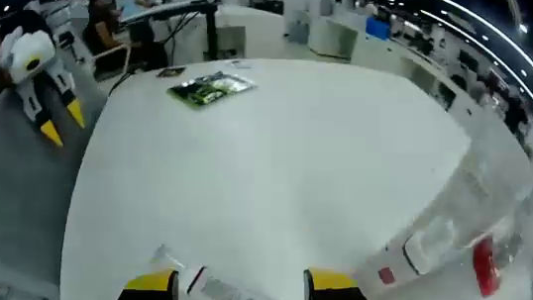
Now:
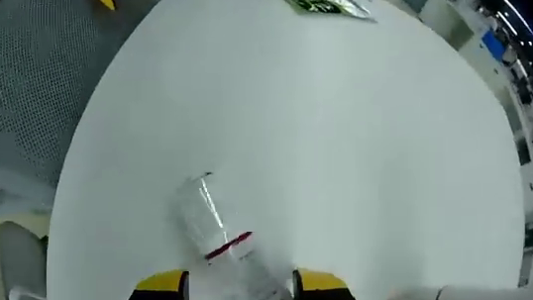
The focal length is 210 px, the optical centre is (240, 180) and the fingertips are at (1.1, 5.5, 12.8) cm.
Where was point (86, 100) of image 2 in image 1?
[65, 217]
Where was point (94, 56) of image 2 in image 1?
[60, 183]
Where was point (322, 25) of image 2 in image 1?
[217, 109]
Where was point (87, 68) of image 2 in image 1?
[57, 193]
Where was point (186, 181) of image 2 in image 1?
[154, 253]
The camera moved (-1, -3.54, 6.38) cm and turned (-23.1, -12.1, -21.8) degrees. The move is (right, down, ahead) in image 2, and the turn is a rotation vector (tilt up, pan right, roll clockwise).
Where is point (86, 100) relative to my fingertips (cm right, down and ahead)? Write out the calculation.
Match in image 1: (65, 217)
Lens distortion: too large to triangulate
Depth by eye ≈ 15.5 cm
Right of the camera ≈ -15.2 cm
Down from the camera ≈ -7.9 cm
Offset = (right, down, depth) − fingertips = (-15.2, -7.9, 15.5) − (1.1, 5.5, 12.8) = (-16.3, -13.4, 2.7) cm
Is that point where the fingertips would close? no
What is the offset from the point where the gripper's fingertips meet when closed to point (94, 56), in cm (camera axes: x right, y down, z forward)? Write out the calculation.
Match in image 1: (60, 183)
Lens distortion: too large to triangulate
Depth by eye ≈ 16.0 cm
Right of the camera ≈ -16.2 cm
Down from the camera ≈ -13.7 cm
Offset = (right, down, depth) − fingertips = (-16.2, -13.7, 16.0) − (1.1, 5.5, 12.8) = (-17.3, -19.2, 3.2) cm
Is that point where the fingertips would close? no
